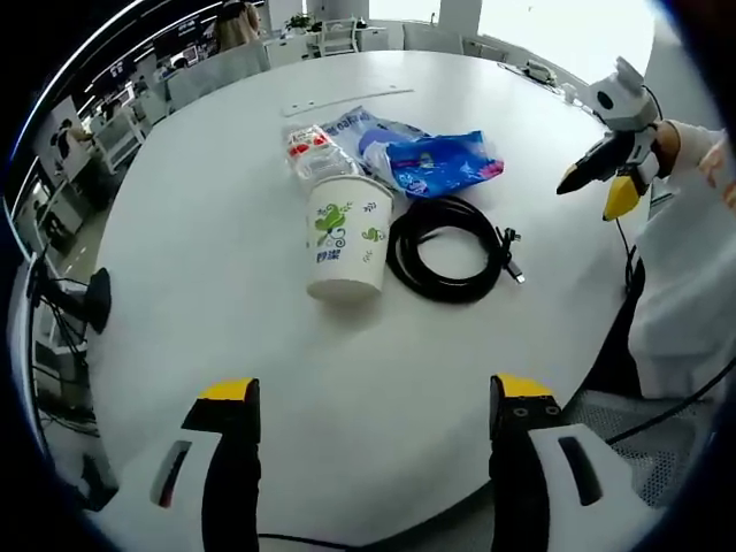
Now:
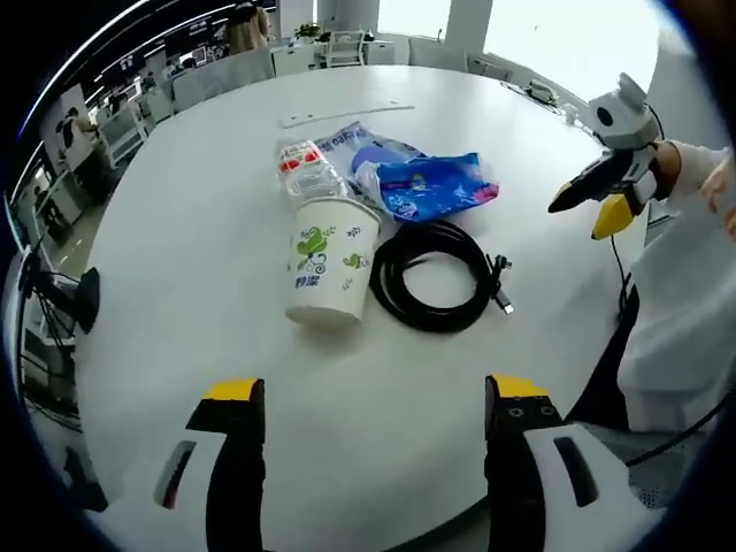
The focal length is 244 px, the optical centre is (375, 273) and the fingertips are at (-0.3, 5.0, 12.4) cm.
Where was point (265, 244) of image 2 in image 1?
[276, 230]
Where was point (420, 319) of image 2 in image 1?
[436, 290]
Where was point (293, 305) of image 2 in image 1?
[314, 280]
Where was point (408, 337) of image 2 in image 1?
[426, 308]
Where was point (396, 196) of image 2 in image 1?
[405, 173]
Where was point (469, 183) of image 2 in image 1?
[475, 160]
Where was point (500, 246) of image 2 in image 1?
[508, 220]
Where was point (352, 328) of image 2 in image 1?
[373, 300]
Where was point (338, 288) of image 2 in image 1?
[359, 260]
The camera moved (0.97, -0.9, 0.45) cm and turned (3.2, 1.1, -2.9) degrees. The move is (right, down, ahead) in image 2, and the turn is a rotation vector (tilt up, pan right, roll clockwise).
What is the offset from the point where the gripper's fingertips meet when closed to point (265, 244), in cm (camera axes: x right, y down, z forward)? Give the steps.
Same point in image 1: (276, 230)
Lens distortion: too large to triangulate
Depth by eye ≈ 22.6 cm
Right of the camera ≈ -11.1 cm
Down from the camera ≈ -2.9 cm
Offset = (right, down, depth) - fingertips = (-11.1, -2.9, 22.6) - (-0.3, 5.0, 12.4) = (-10.8, -7.9, 10.2) cm
If I closed now, would that point be between the fingertips? no
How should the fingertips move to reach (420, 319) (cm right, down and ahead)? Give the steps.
Same point in image 1: (436, 290)
Lens distortion: small
Corrected for the turn = (436, 290) rotated by (-3.2, -1.1, 2.9) degrees = (430, 307)
Disparity in y = 307 - 319 = -12 px
Pixels from centre = 307 - 273 = 34 px
Depth = (focal length * move down - pixels from centre * move ahead) / disparity = (244 * (-0.9) - 34 * 0.45) / (-12) = (-219.6 - 15.3) / (-12) = -234.9 / (-12) = 19.6 cm
Right of the camera = (x - centre x) * depth / focal length = (420 - 375) * 19.6 / 244 = 3.6 cm
Down from the camera = (y - centre y) * depth / focal length = (319 - 273) * 19.6 / 244 = 3.7 cm
Offset = (right, down, depth) - fingertips = (3.6, 3.7, 19.6) - (-0.3, 5.0, 12.4) = (3.9, -1.3, 7.2) cm
If I closed now, would that point be between the fingertips? no
